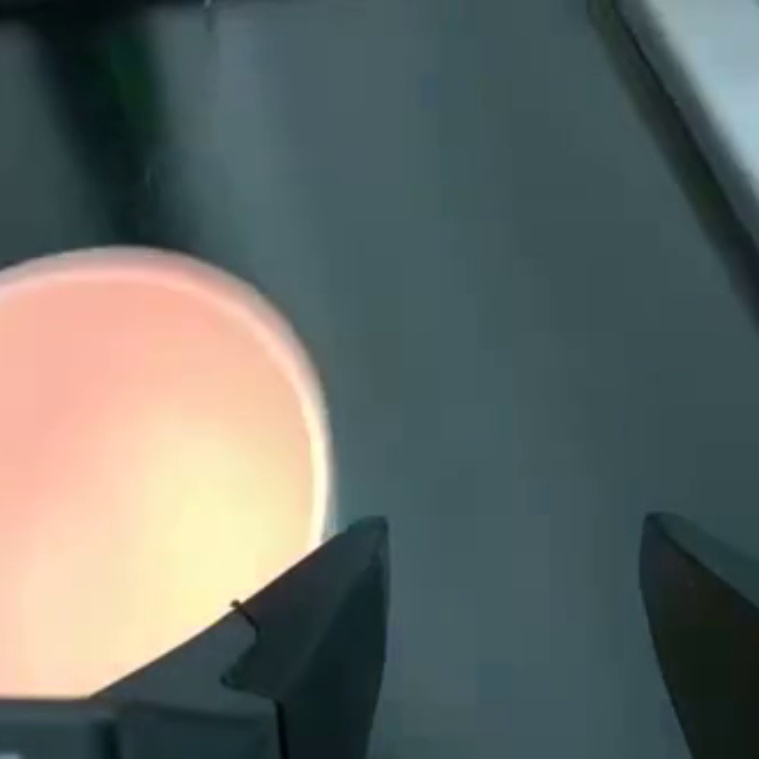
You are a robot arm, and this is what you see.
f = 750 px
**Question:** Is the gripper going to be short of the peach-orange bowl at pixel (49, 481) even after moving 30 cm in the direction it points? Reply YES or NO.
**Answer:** NO.

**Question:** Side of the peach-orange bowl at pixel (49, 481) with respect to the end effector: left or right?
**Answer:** left

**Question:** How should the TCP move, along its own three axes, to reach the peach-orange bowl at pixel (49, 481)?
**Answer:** 15.6 cm to the left, 6.0 cm down, 15.0 cm forward.

